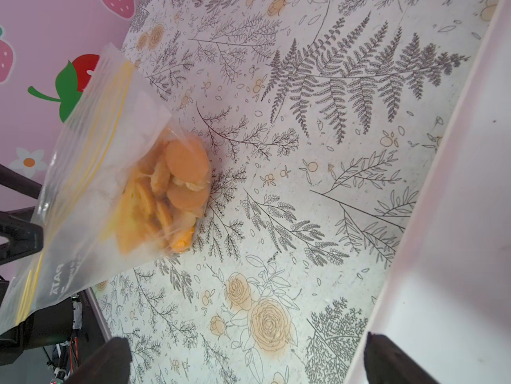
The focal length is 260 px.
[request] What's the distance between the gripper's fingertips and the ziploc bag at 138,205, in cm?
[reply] 17.5
